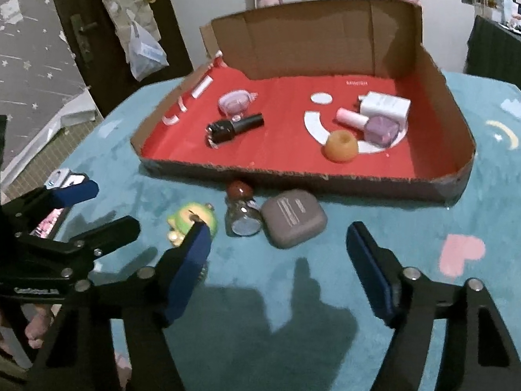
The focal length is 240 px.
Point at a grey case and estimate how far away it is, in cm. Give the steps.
Pixel: (293, 218)
Opposite edges: (264, 230), (320, 204)
Size in pixels = √((320 - 264)² + (230 - 204)²) = 62 px
Physical size ≈ 5.2 cm
Depth = focal length × physical size / size in pixels = 240 × 5.2 / 62 = 20.1 cm
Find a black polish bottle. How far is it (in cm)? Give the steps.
Pixel: (233, 127)
Opposite edges: (207, 136), (262, 116)
Size in pixels = √((262 - 207)² + (136 - 116)²) = 59 px
Physical size ≈ 7.7 cm
Depth = focal length × physical size / size in pixels = 240 × 7.7 / 59 = 31.3 cm
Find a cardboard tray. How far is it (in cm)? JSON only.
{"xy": [354, 182], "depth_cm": 18.7}
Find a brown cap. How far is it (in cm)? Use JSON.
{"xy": [239, 191], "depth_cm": 22.2}
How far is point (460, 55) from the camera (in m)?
0.988
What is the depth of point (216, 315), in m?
0.158
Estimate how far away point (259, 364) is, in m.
0.125
